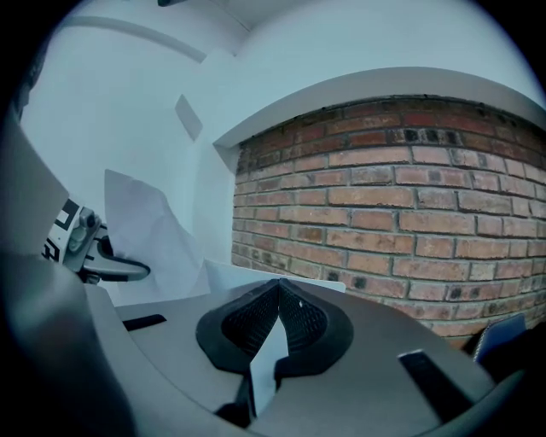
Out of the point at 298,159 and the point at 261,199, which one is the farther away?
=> point at 261,199
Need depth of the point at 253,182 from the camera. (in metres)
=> 0.569
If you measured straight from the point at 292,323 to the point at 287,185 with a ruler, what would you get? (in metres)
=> 0.427
